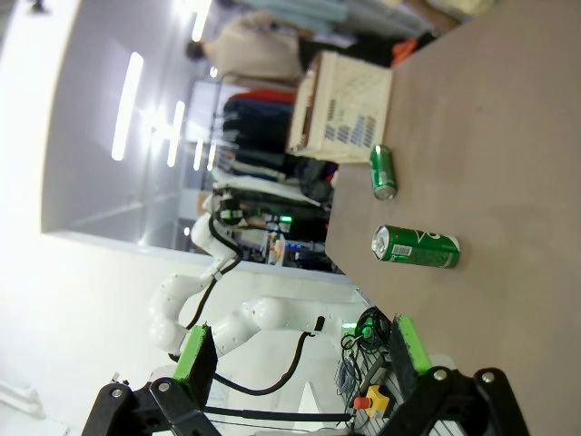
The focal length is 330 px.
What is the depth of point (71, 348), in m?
1.703
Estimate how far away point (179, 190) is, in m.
4.646
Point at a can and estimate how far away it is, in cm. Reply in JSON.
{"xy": [394, 244], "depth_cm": 43.1}
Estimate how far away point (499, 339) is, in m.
0.334
